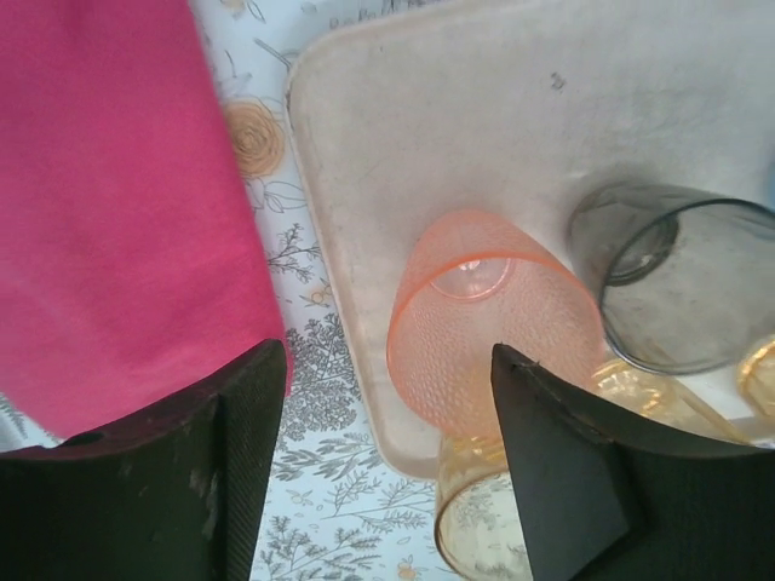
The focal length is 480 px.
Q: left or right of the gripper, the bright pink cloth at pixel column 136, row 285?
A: left
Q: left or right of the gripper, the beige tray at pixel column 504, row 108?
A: right
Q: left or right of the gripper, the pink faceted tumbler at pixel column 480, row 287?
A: right
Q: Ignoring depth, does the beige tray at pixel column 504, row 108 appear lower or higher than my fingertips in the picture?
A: higher
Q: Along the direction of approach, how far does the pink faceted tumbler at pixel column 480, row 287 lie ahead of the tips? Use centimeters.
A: about 9.1cm
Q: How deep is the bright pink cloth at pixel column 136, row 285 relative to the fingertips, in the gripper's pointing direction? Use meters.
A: about 0.069m
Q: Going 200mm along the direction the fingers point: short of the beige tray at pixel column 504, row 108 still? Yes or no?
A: no
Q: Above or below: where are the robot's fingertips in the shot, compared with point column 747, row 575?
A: above
